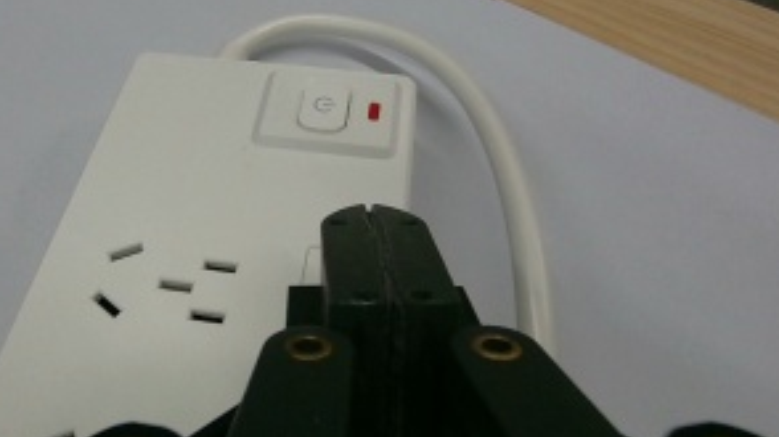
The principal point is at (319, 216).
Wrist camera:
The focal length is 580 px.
how far is the power switch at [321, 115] from the camera along each axis (x right, y down, z forward)? give three numbers in mm. (1, -28, 157)
Please state where the power strip is relative to the camera as three numbers (x, y, z) in mm, using axes x right, y down, z forward. (-20, -19, 155)
